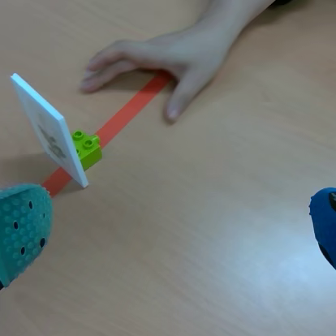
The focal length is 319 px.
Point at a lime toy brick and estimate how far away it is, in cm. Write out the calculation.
Location: (85, 148)
Edge pixels: (84, 133), (94, 164)
Apparent size = sqrt((94 - 84)**2 + (164 - 133)**2) = 33 px
Actual size ~ 3.4 cm
Distance from the camera = focal length * actual size / apparent size = 319 * 3.4 / 33 = 32.9 cm
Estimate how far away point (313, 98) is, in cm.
41.8
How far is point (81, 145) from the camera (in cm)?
32.2
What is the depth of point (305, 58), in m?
0.46
